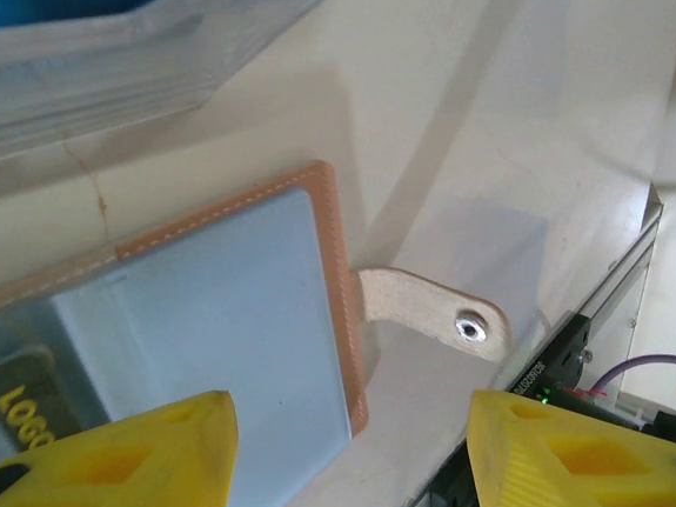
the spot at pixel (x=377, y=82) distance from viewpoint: 13.5 cm
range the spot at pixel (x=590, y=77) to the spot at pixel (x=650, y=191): 28.4 cm
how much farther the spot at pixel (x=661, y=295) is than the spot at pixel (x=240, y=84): 41.6 cm
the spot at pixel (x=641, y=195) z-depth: 40.4 cm
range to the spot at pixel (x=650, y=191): 46.3 cm
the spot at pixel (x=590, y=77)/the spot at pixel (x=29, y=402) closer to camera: the spot at pixel (x=29, y=402)
